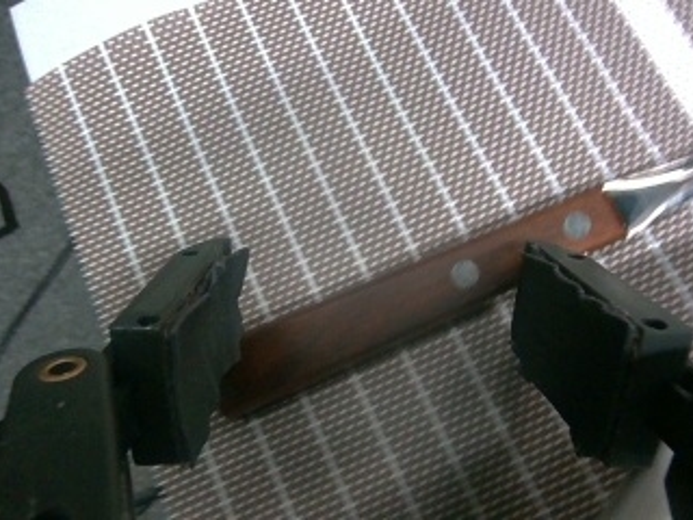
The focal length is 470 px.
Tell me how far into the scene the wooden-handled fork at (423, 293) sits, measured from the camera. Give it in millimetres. 107mm.
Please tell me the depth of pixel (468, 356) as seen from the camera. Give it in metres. 0.108m.
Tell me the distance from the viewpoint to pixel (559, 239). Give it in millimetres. 107mm.
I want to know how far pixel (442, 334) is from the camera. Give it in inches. 4.3in.
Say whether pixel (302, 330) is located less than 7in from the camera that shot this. Yep.
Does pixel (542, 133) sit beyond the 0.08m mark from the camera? Yep.
